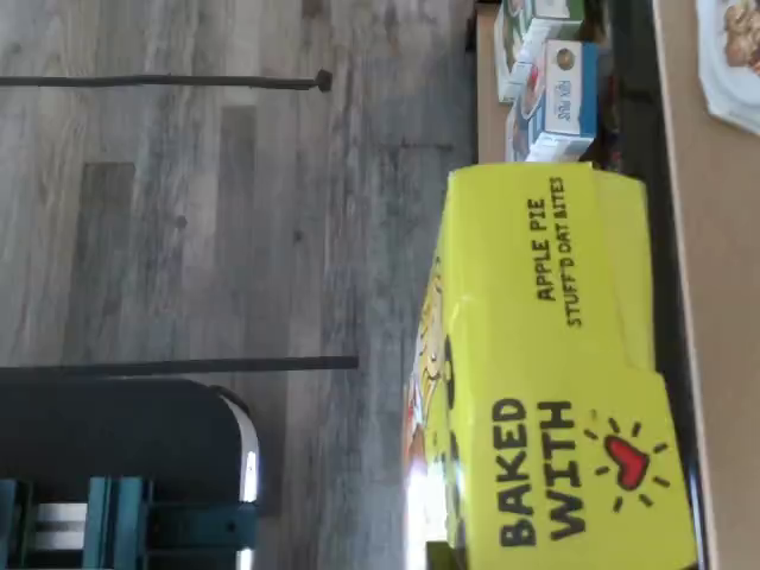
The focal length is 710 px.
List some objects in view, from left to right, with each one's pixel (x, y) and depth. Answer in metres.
green and white box: [521, 27], 0.935 m
blue and white box: [553, 118], 0.850 m

